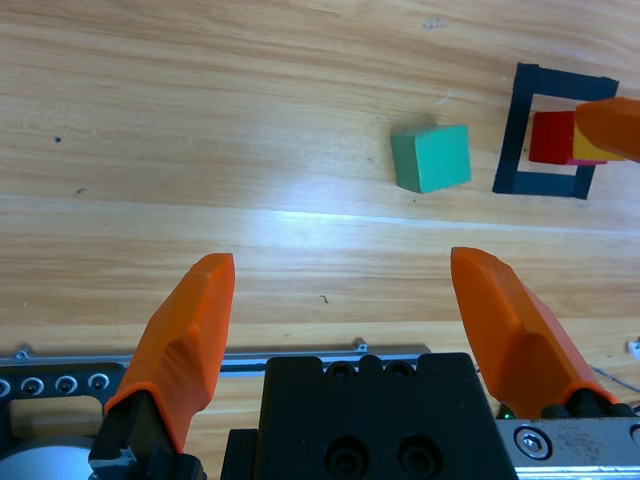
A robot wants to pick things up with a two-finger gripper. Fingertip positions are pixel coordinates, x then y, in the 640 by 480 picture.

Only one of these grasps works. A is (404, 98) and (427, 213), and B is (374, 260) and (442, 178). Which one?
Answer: A

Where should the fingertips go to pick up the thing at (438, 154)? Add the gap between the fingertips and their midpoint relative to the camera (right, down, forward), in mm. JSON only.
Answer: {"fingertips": [[419, 198], [425, 114]], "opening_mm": 62, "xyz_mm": [78, -65, 298]}

